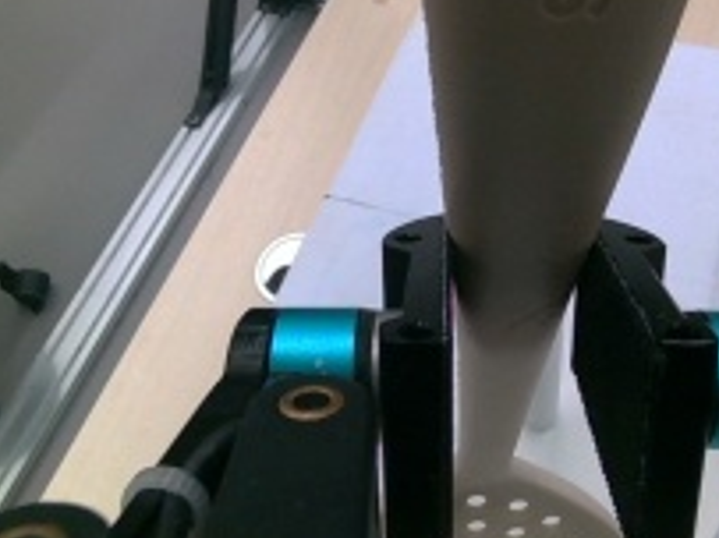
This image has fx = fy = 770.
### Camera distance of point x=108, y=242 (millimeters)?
1333 mm or so.

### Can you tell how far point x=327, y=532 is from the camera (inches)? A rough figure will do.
About 2 in.

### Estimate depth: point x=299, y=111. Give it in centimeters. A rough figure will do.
Roughly 58 cm.

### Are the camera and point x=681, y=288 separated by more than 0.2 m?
Yes.

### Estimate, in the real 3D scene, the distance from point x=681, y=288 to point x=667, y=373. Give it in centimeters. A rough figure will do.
That's roughly 40 cm.

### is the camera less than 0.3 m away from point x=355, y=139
No.

